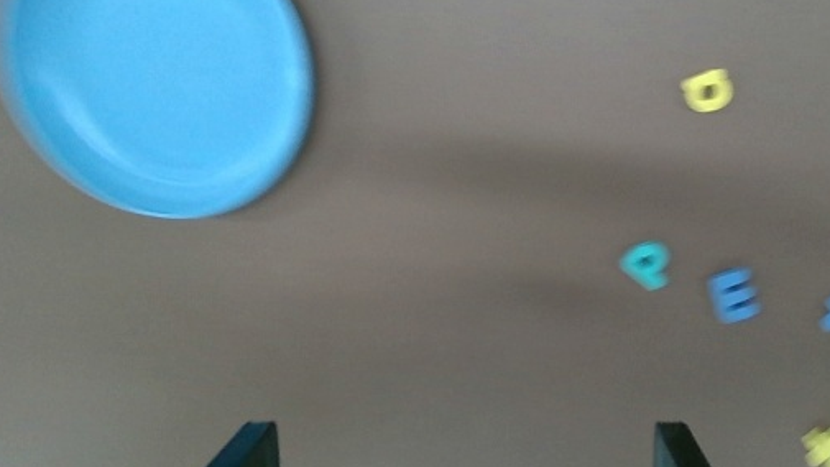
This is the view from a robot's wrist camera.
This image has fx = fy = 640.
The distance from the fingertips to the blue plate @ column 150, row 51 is 0.374m.
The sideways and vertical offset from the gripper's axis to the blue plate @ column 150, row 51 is 0.226m to the left and 0.134m up.
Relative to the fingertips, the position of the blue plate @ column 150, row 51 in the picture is higher.
